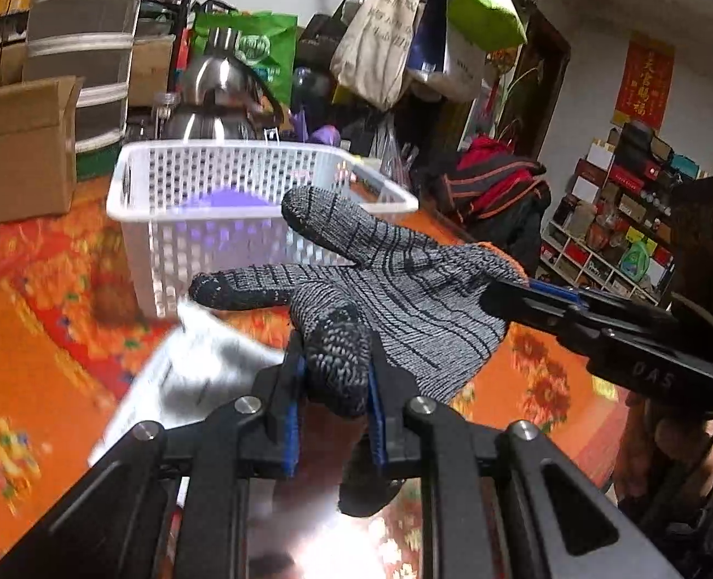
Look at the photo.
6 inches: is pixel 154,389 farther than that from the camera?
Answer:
yes
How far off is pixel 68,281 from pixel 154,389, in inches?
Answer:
I'd say 8.3 inches.
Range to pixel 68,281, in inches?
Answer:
I'd estimate 10.7 inches.
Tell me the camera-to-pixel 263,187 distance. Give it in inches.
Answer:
Estimated at 17.5 inches.
